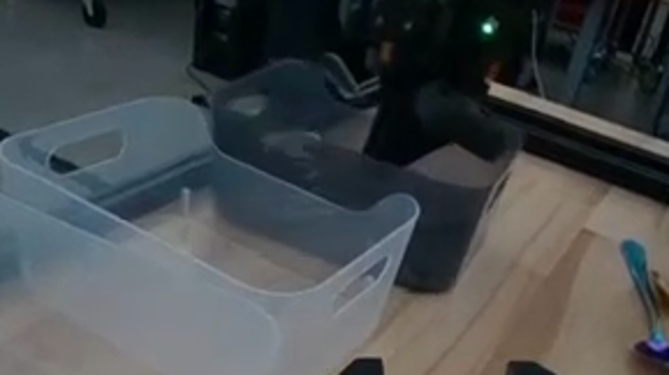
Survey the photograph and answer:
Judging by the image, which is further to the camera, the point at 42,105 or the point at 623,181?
the point at 42,105

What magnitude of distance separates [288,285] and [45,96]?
2572mm

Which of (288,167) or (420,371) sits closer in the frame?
(420,371)

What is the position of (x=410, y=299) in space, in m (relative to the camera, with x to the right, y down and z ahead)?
(0.049, 0.071, 0.470)

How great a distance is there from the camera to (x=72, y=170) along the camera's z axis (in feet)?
1.47

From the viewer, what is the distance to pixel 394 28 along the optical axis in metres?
0.45

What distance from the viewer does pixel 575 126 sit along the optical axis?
2.551ft

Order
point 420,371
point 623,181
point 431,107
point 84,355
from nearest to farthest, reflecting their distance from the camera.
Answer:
point 84,355 → point 420,371 → point 431,107 → point 623,181

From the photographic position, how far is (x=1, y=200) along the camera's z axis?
0.38 metres

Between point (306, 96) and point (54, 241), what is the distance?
0.889ft

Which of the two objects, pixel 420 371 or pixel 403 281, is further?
pixel 403 281

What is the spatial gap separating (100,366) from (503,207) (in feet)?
1.19

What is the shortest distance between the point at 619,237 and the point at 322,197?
0.27 metres

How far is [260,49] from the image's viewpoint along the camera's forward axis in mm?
3188

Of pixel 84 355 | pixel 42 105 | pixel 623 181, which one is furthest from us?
pixel 42 105

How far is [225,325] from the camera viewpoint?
1.117ft

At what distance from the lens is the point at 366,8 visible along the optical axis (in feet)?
1.51

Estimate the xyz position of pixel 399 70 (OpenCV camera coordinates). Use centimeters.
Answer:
(4.1, -7.1, 47.0)

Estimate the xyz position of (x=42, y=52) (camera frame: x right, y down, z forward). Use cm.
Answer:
(-117.0, -53.7, 317.6)

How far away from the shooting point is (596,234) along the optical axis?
0.60m

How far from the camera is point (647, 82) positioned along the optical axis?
10.983 feet

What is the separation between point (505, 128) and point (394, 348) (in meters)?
0.14

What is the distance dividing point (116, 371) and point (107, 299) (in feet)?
0.12
